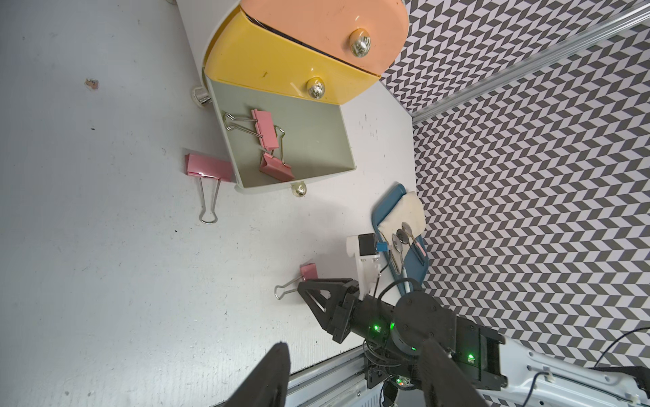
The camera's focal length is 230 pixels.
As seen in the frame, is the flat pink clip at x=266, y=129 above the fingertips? yes
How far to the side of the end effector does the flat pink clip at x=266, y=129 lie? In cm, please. 11.7 cm left
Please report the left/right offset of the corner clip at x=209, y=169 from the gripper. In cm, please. 17.6 cm left
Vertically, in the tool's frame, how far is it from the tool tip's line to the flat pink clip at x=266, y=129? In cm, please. 4.4 cm up
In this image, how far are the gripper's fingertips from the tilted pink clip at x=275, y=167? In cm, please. 30.0 cm
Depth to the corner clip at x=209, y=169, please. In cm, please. 29.8 cm
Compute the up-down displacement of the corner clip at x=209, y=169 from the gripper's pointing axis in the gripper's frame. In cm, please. 0.6 cm up
